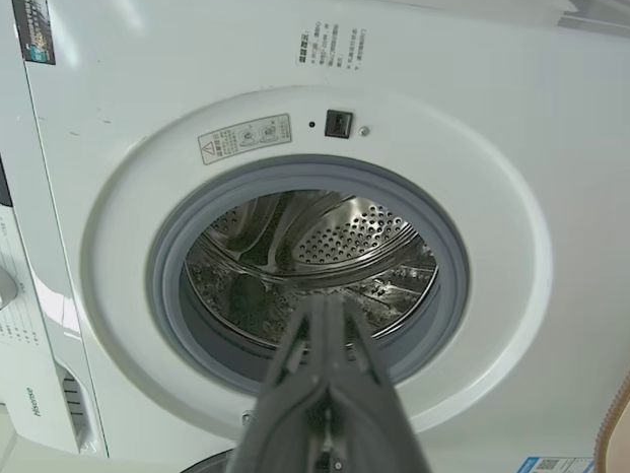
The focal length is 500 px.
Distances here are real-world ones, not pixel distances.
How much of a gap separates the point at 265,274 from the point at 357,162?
0.57 meters

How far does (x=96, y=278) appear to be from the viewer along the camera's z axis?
512 mm

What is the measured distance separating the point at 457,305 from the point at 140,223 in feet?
1.10

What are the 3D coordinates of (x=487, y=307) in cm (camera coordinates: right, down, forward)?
(18.7, 7.7, 54.4)

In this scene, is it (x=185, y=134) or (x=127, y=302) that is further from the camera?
(x=127, y=302)

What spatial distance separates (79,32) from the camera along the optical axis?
1.240 ft

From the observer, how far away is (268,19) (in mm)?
372

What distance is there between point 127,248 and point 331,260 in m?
0.51

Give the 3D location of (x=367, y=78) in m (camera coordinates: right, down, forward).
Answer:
(0.039, -0.120, 0.394)

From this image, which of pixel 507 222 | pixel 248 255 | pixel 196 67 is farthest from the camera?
pixel 248 255

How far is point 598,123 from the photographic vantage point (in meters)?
0.42

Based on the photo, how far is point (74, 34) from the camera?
37.9 cm

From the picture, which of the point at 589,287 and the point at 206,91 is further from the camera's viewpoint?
the point at 589,287

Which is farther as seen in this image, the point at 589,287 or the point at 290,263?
the point at 290,263

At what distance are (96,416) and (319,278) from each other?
472mm

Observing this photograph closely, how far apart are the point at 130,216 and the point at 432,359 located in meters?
0.38

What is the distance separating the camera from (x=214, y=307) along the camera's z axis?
0.65 m

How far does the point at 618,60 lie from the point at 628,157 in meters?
0.09

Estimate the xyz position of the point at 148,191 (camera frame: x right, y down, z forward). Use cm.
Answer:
(-15.2, -4.1, 46.2)

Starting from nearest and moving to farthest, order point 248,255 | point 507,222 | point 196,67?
point 196,67 → point 507,222 → point 248,255

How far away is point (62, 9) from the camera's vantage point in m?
0.37

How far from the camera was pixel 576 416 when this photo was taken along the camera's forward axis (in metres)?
0.63

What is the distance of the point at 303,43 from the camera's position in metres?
0.38
